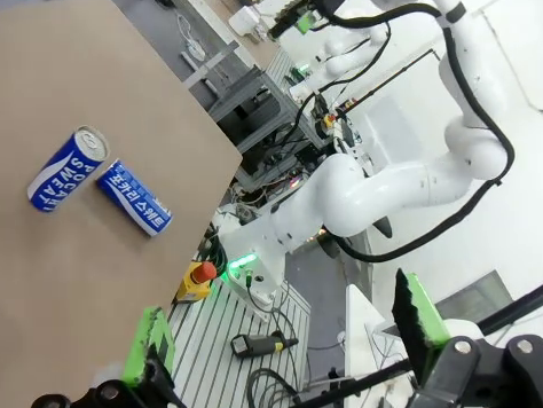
Prompt: How much distance separates the camera from the spot at (110,91) (cm)? Roughly is fine.
Response: 77 cm

Prompt: Between the spot at (110,91) and the spot at (147,352), what's the distance (cm)? Roughly is fine.
Response: 77 cm

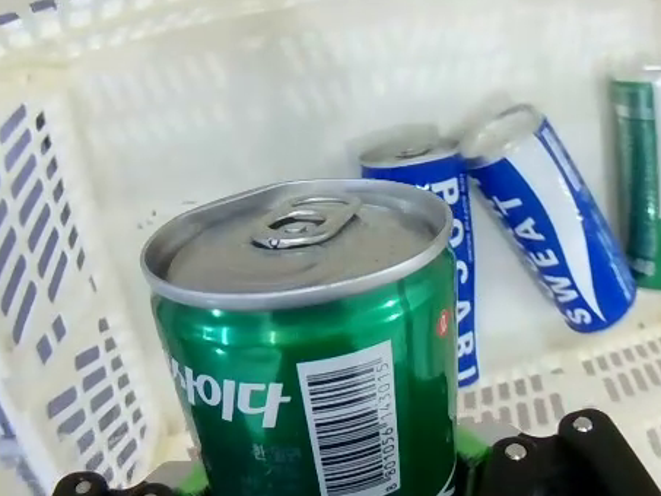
Prompt: How much distance separates the camera from the spot at (28,467) (cm)? Roughly is fine.
Response: 16 cm

Prompt: Between the spot at (28,467) and the spot at (460,455), what's the distance (cm)? Roughly is fine.
Response: 15 cm

